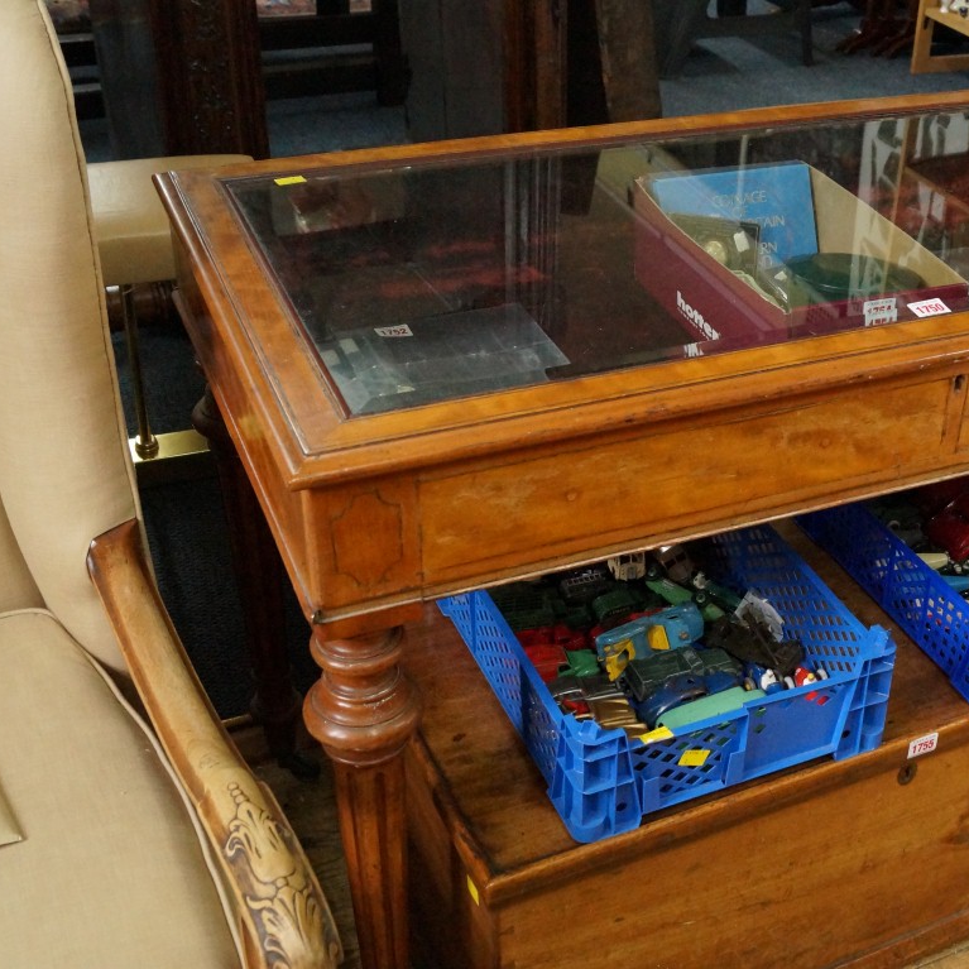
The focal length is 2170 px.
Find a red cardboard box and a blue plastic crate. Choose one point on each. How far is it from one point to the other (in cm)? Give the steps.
Red cardboard box: at (759, 315), depth ≈ 189.4 cm
Blue plastic crate: at (711, 744), depth ≈ 199.9 cm
Difference across the image ≈ 39.0 cm
Depth difference = 199.9 − 189.4 = 10.5 cm
Distance = √(difference across the image² + depth difference²) = √(39.0² + 10.5²) = 40.4 cm
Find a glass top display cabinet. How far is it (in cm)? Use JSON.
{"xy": [756, 294], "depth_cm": 192.7}
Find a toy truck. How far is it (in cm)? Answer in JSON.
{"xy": [650, 636], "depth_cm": 211.6}
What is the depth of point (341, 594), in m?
1.71
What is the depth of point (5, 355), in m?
1.89
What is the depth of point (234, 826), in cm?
171.1
